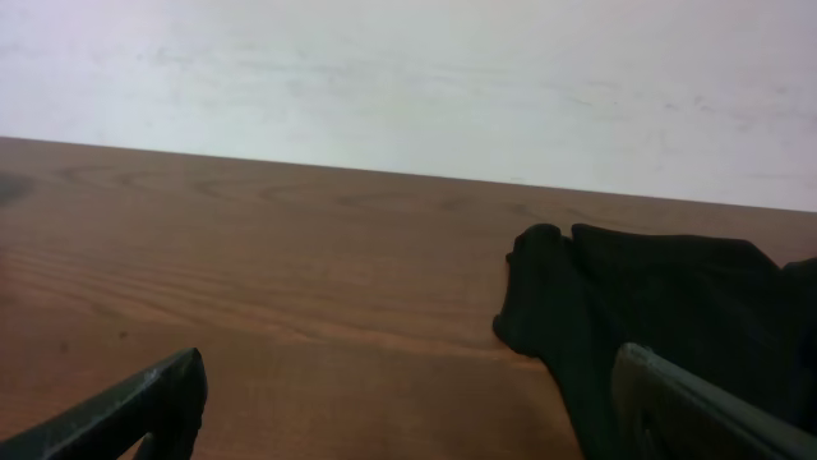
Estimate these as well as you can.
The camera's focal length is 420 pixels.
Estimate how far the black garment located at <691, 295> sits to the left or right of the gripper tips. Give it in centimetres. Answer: 26.4 centimetres to the right
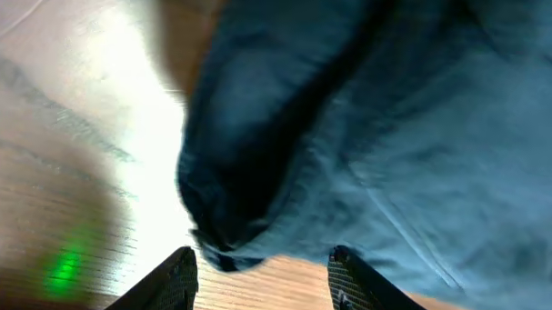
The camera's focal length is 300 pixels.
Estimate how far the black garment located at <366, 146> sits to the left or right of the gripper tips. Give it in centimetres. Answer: 4.2 centimetres to the right
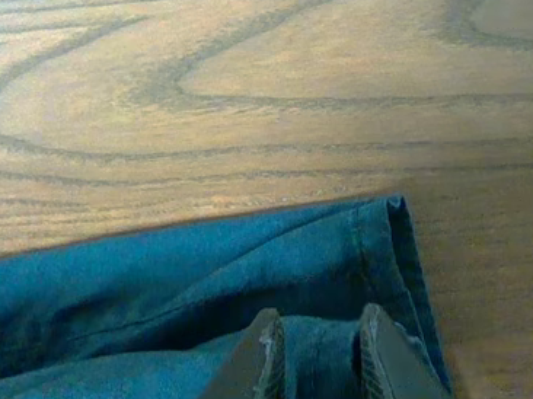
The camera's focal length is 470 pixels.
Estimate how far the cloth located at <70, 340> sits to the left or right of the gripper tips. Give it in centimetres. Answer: 9.5 centimetres to the left
